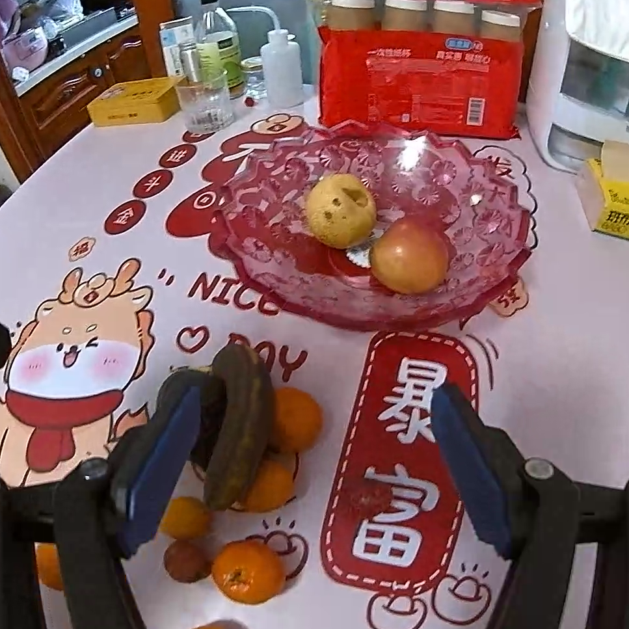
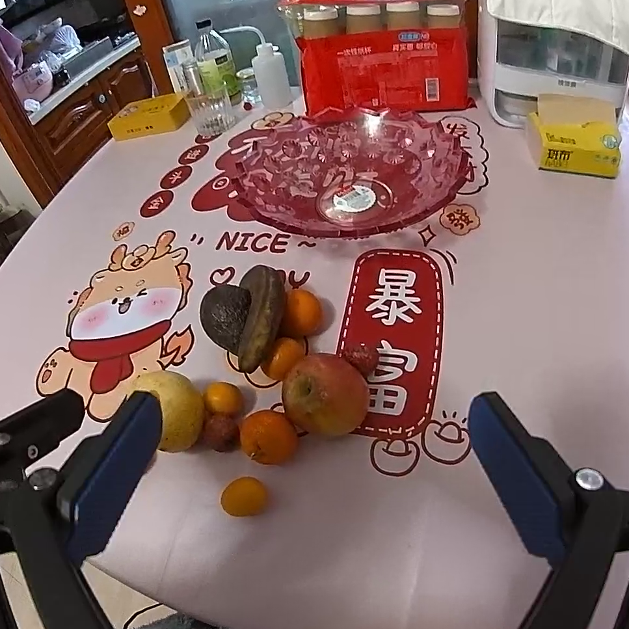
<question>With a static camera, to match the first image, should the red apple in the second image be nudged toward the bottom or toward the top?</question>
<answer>toward the top</answer>
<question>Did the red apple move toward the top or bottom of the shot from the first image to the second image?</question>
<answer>bottom</answer>
